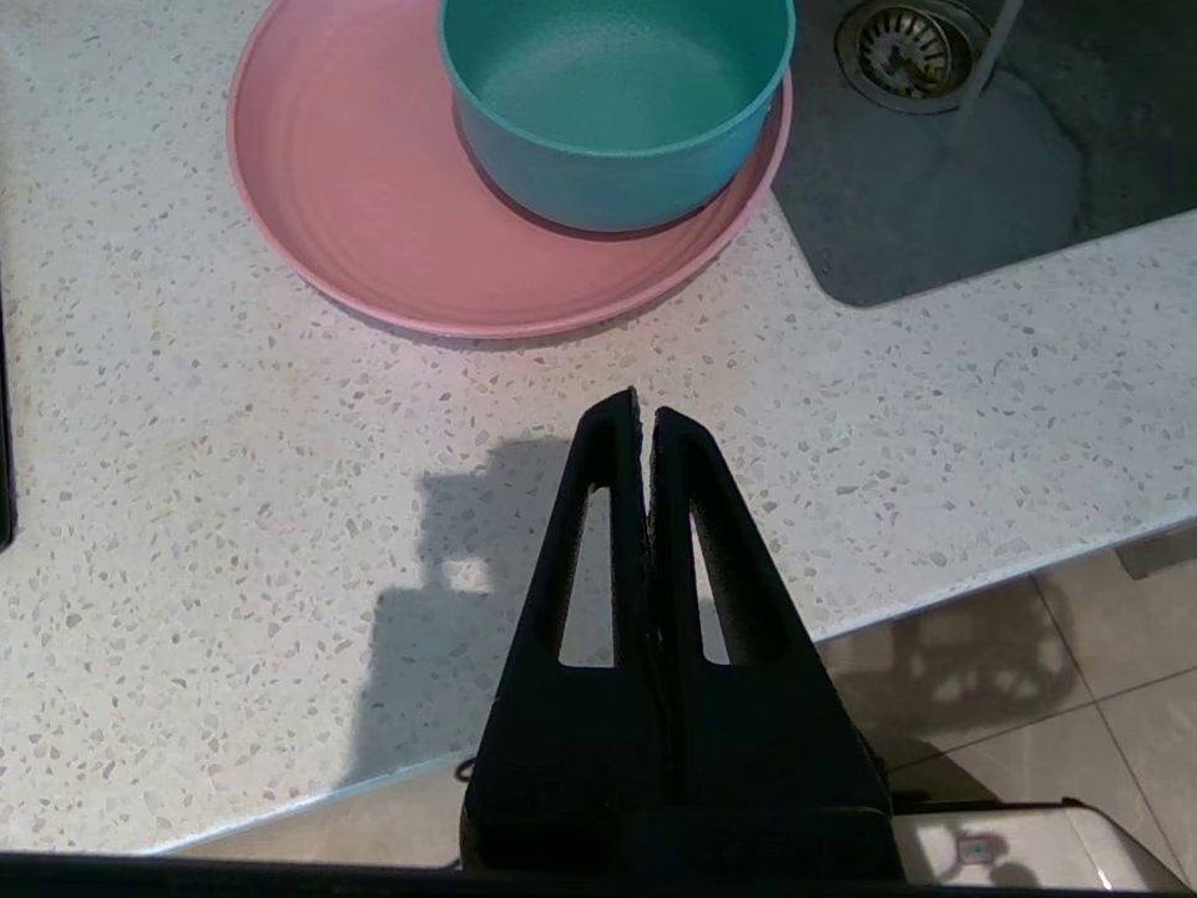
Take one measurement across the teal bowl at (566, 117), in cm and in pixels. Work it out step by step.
Actual size ≈ 9.4 cm
Endpoints: (456, 117), (766, 117)
Apparent size = 766 - 456 = 310 px
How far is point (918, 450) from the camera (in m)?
0.253
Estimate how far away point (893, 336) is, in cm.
26.6
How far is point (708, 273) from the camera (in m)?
0.279
